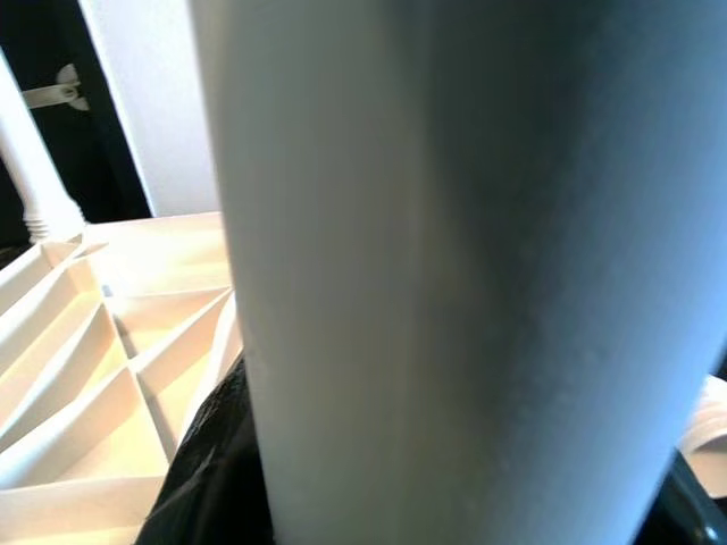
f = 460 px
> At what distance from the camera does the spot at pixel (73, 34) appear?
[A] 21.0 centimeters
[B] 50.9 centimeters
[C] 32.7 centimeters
B
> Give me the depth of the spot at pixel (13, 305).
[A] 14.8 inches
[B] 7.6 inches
A
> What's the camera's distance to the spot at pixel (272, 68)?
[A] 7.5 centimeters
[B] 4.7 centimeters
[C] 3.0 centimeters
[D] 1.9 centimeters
B
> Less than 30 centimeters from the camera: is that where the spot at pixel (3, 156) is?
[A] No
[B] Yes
A
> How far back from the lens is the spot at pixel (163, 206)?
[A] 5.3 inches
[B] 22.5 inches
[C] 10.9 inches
B
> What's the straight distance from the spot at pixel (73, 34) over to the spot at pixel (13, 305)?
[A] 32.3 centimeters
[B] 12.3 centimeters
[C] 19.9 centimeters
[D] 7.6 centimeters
A
